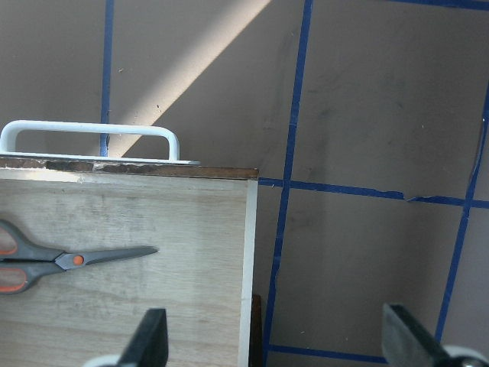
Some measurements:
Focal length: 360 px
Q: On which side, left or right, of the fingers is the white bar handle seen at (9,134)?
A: left
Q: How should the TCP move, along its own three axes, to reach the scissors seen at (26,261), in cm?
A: You'd move 23.7cm to the left, 4.1cm down and 19.3cm forward.
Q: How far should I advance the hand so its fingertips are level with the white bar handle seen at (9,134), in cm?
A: 17.2cm ahead.
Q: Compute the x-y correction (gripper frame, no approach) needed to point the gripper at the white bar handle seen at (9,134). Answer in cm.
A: Move 23.1cm to the left and 8.7cm up.
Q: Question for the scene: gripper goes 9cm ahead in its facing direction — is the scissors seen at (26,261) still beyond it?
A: Yes
